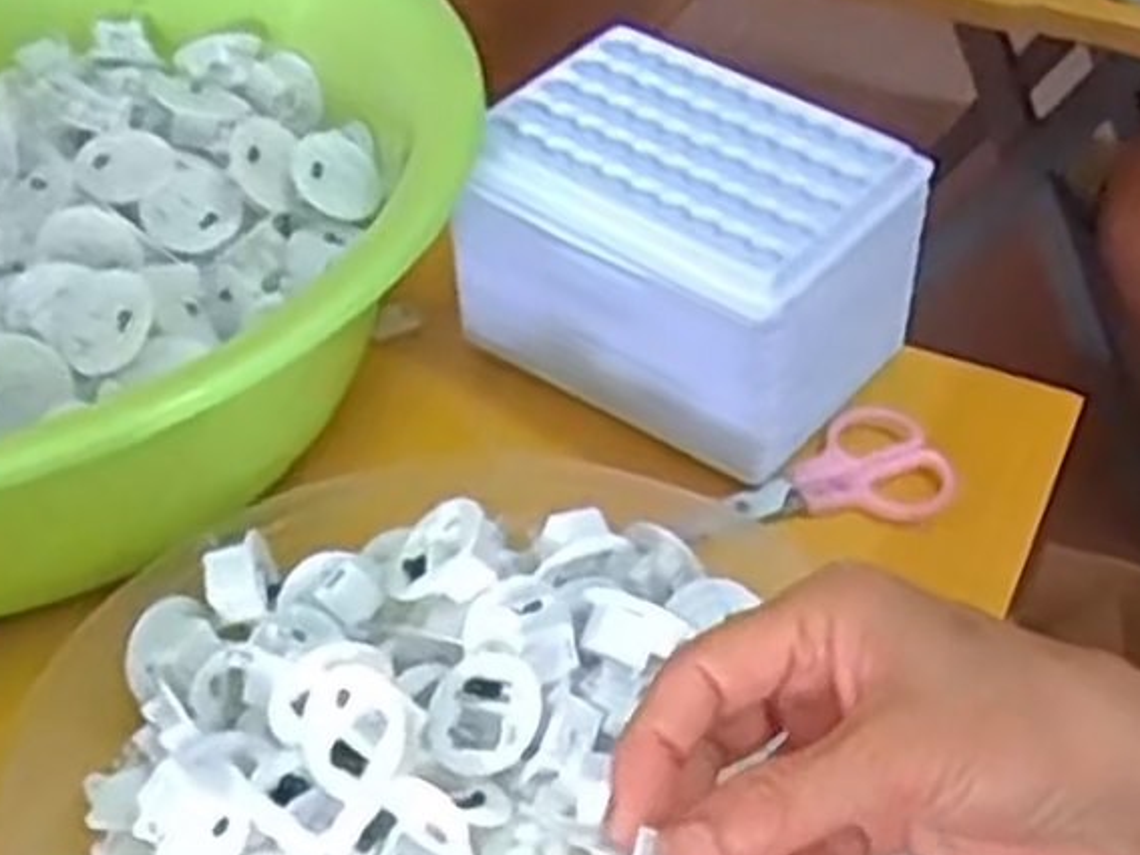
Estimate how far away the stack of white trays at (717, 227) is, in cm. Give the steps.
Endpoints: (472, 165), (901, 347)
Real size ≈ 15.6 cm
Size in pixels = √((901 - 472)² + (347 - 165)²) = 466 px
Focal length ≈ 1520 px
Depth = focal length × real size / size in pixels = 1520 × 15.6 / 466 = 50.9 cm
